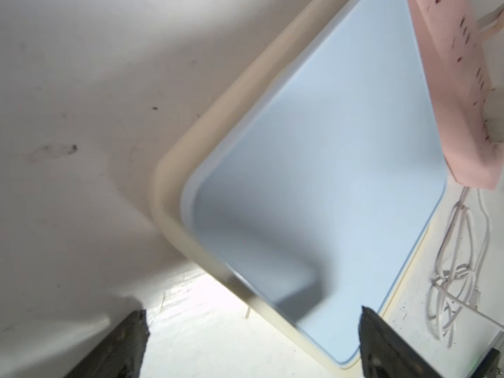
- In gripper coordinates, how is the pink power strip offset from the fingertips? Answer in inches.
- Right by 4.5 inches, up by 3.9 inches and forward by 3.8 inches.
